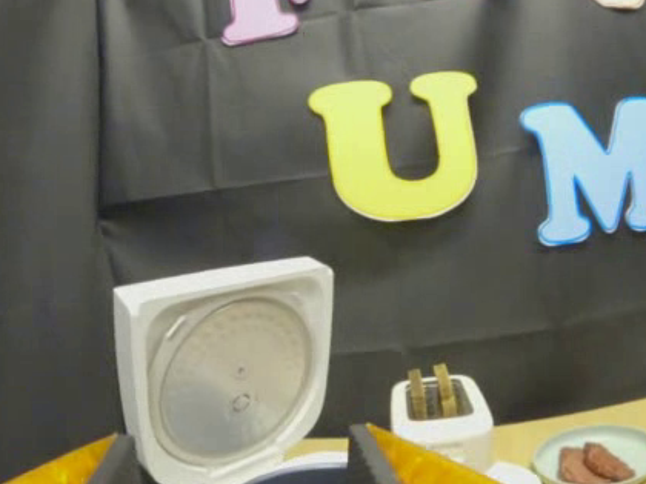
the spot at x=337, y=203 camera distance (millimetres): 1000
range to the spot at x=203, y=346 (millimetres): 461
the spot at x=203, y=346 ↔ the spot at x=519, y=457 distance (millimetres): 588
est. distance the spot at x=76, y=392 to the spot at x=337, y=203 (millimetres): 719
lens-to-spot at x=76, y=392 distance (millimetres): 904
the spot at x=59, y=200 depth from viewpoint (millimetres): 949
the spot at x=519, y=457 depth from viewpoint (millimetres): 701
